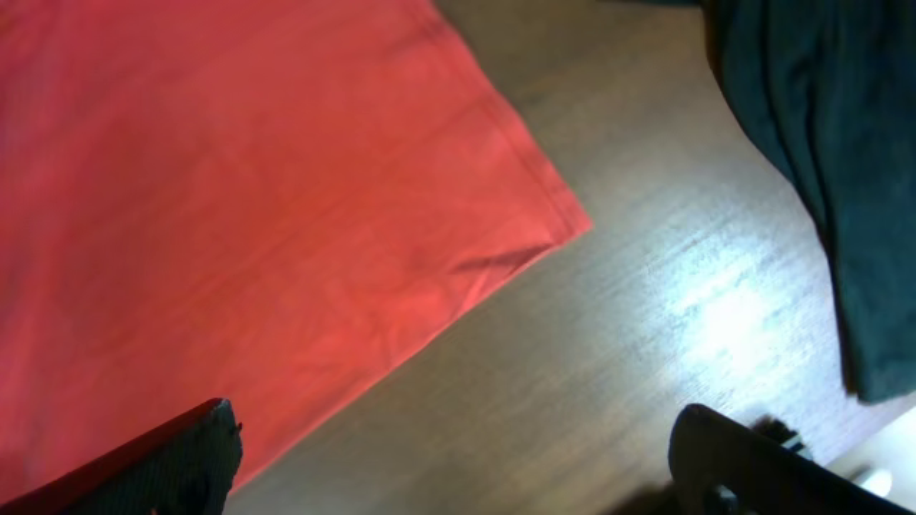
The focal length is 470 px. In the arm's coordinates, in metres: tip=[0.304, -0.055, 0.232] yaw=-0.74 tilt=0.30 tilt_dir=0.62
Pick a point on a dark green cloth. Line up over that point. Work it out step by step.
Dark green cloth: at (812, 56)
Where the gripper would land: (434, 260)
Error right in the image: about 0.261 m
Error up in the image: about 0.142 m
Image right, in the arm's axes = (cos(yaw), sin(yaw)) = (cos(-0.74), sin(-0.74)) = (0.738, -0.674)
Image up, in the arm's axes = (-sin(yaw), cos(yaw)) = (0.674, 0.738)
Move = error right * image right + error up * image up = 0.261 * (0.738, -0.674) + 0.142 * (0.674, 0.738) = (0.288, -0.071) m
Goal = tip + move = (0.304, -0.055) + (0.288, -0.071) = (0.592, -0.126) m
Length of the move = sqrt(0.288^2 + (-0.071)^2) = 0.297 m
Already lined up (within 0.02 m)? 0.297 >= 0.02, so no
